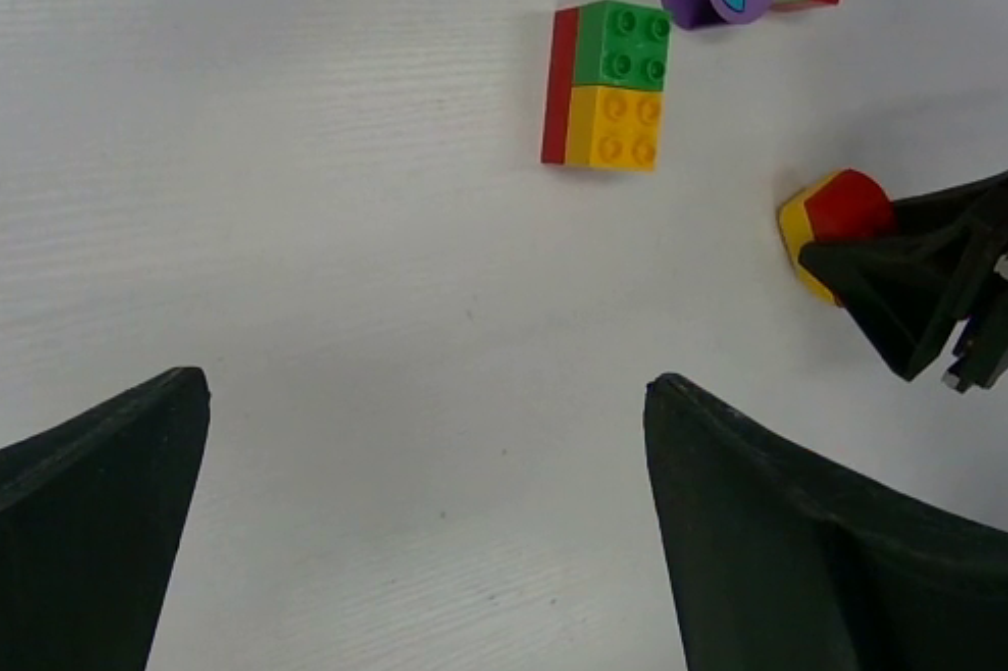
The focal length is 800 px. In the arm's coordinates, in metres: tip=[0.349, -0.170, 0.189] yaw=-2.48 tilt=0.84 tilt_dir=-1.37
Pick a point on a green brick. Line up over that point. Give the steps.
Green brick: pixel (623, 45)
Where the gripper would land: (236, 281)
Gap right in the picture ~ 0.138 m
Gap up in the picture ~ 0.090 m
Picture right, in the arm's axes = (cos(yaw), sin(yaw)) = (cos(-2.48), sin(-2.48)) = (-0.789, -0.614)
Picture up, in the arm's axes = (-sin(yaw), cos(yaw)) = (0.614, -0.789)
Move = gap right * picture right + gap up * picture up = 0.138 * (-0.789, -0.614) + 0.090 * (0.614, -0.789) = (-0.054, -0.156) m
New position = tip + move = (0.349, -0.170) + (-0.054, -0.156) = (0.295, -0.326) m
Distance to move = sqrt((-0.054)**2 + (-0.156)**2) = 0.165 m
Lined up to begin with (within 0.02 m)? 0.165 >= 0.02, so no
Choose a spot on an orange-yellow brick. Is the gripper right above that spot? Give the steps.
Orange-yellow brick: pixel (613, 133)
Where the gripper would land: (236, 281)
Gap right in the picture ~ 0.137 m
Gap up in the picture ~ 0.057 m
Picture right, in the arm's axes = (cos(yaw), sin(yaw)) = (cos(-2.48), sin(-2.48)) = (-0.789, -0.614)
Picture up, in the arm's axes = (-sin(yaw), cos(yaw)) = (0.614, -0.789)
Move = gap right * picture right + gap up * picture up = 0.137 * (-0.789, -0.614) + 0.057 * (0.614, -0.789) = (-0.073, -0.129) m
New position = tip + move = (0.349, -0.170) + (-0.073, -0.129) = (0.276, -0.299) m
Distance to move = sqrt((-0.073)**2 + (-0.129)**2) = 0.148 m
Lined up (within 0.02 m)? 0.148 >= 0.02, so no
